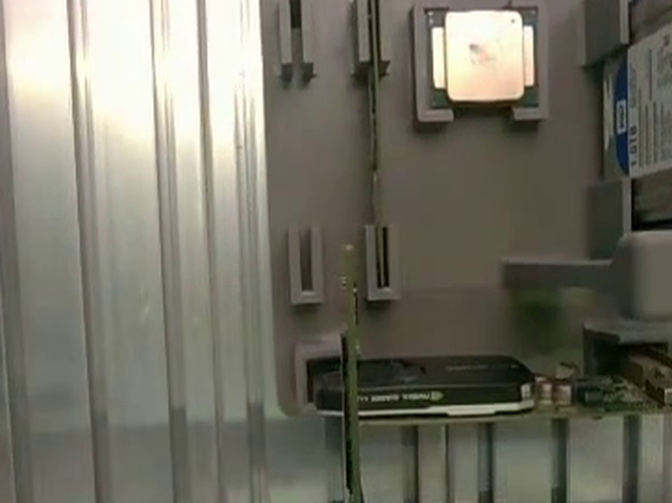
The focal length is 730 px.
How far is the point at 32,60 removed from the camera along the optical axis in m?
0.364

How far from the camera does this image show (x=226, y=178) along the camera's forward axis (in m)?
0.371

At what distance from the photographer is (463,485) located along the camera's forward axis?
0.377 m

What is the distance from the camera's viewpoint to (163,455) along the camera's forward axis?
0.363 metres

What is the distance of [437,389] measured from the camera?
0.959ft

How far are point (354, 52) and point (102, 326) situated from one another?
183 millimetres

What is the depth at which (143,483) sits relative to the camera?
1.184 ft

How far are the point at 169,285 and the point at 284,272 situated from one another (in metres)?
0.059

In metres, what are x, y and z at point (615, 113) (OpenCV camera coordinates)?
(0.133, -0.065, 0.355)

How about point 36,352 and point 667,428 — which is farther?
point 667,428

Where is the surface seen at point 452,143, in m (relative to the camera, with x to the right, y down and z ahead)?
(0.057, -0.053, 0.368)

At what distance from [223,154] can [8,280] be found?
0.124m

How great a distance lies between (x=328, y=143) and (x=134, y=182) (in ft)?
0.323

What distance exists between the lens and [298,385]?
33.2 centimetres

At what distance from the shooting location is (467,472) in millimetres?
377
